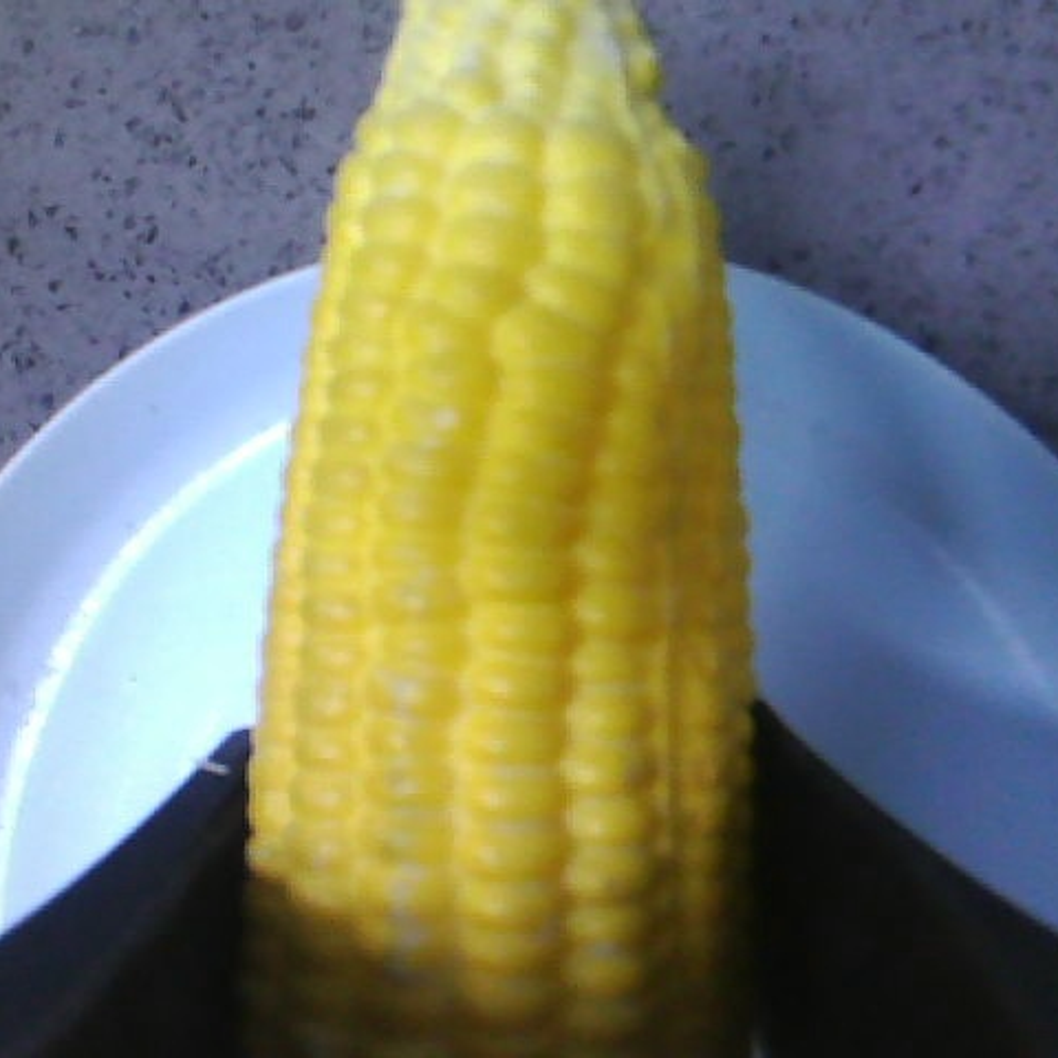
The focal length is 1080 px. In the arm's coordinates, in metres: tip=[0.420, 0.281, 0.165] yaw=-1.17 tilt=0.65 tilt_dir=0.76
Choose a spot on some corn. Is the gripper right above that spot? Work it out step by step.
Corn: pixel (501, 765)
Where the gripper would land: (510, 801)
Gap right in the picture ≈ 0.008 m
Gap up in the picture ≈ 0.003 m
Picture right, in the arm's axes = (cos(yaw), sin(yaw)) = (cos(-1.17), sin(-1.17)) = (0.390, -0.921)
Picture up, in the arm's axes = (-sin(yaw), cos(yaw)) = (0.921, 0.390)
Move = gap right × picture right + gap up × picture up = 0.008 × (0.390, -0.921) + 0.003 × (0.921, 0.390) = (0.006, -0.006) m
New position = tip + move = (0.420, 0.281) + (0.006, -0.006) = (0.426, 0.275) m
Length of the move = √(0.006² + (-0.006)²) = 0.008 m
Lined up (within 0.02 m)? 0.008 < 0.02, so yes
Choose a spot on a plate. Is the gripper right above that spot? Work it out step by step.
Plate: pixel (977, 649)
Where the gripper would land: (510, 801)
Gap right in the picture ≈ 0.053 m
Gap up in the picture ≈ 0.018 m
Picture right, in the arm's axes = (cos(yaw), sin(yaw)) = (cos(-1.17), sin(-1.17)) = (0.390, -0.921)
Picture up, in the arm's axes = (-sin(yaw), cos(yaw)) = (0.921, 0.390)
Move = gap right × picture right + gap up × picture up = 0.053 × (0.390, -0.921) + 0.018 × (0.921, 0.390) = (0.037, -0.042) m
New position = tip + move = (0.420, 0.281) + (0.037, -0.042) = (0.457, 0.239) m
Length of the move = √(0.037² + (-0.042)²) = 0.056 m
Lined up (within 0.02 m)? 0.056 ≥ 0.02, so no
